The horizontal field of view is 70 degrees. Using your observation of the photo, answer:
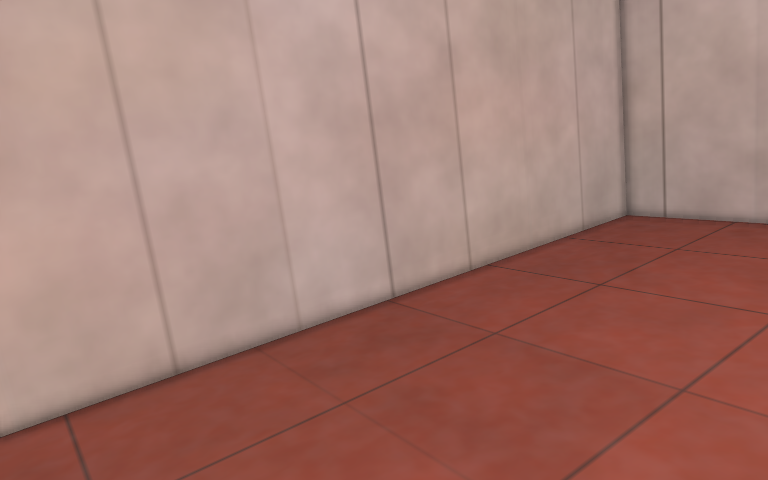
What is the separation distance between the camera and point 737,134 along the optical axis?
146.1 cm

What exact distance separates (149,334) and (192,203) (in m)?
0.233

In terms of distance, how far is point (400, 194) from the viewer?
3.991ft

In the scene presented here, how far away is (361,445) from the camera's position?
676mm

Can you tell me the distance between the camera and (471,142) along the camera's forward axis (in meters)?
1.330

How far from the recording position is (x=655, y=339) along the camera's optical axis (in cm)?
86.1

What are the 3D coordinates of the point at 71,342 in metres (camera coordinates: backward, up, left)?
(-0.859, -0.160, 0.489)

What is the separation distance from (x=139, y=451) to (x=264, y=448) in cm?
17.6

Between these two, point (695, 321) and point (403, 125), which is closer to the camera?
point (695, 321)

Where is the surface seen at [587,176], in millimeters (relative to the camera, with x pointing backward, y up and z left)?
(-1622, 188, -601)

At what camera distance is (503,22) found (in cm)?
135.6

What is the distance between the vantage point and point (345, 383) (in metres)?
0.846

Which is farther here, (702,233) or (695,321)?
(702,233)

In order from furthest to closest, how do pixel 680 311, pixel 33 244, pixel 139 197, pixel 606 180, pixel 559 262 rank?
pixel 606 180
pixel 559 262
pixel 680 311
pixel 139 197
pixel 33 244

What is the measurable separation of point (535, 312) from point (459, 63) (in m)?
0.612

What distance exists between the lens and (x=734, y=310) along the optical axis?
93.2 cm

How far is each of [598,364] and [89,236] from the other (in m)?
0.800

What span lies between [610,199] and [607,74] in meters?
0.375

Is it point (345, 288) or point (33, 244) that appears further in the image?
point (345, 288)

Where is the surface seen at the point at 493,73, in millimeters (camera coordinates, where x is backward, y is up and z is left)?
(-1352, 410, -270)

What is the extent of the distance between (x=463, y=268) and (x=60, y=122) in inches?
35.34

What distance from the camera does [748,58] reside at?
1403mm

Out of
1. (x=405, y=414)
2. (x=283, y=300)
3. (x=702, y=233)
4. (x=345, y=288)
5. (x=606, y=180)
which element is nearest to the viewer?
(x=405, y=414)
